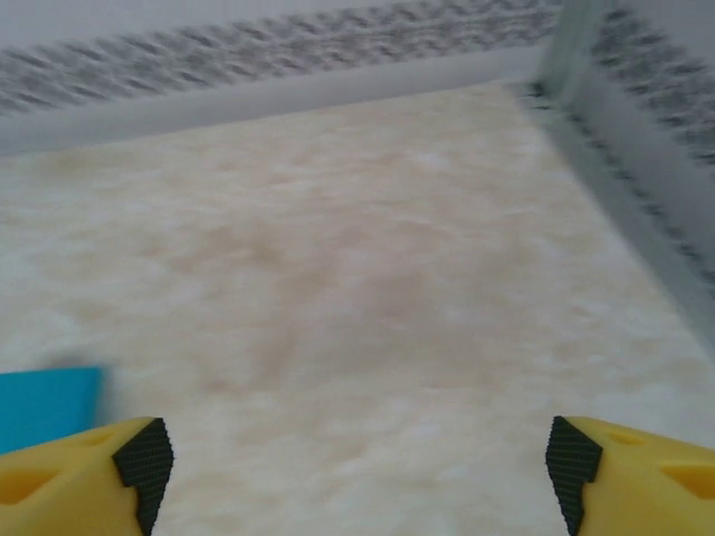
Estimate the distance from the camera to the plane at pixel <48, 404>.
304 millimeters
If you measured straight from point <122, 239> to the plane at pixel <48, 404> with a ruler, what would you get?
180 millimeters
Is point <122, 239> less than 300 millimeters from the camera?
No
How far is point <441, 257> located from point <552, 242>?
110 millimeters
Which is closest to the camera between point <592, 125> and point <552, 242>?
Point <552, 242>
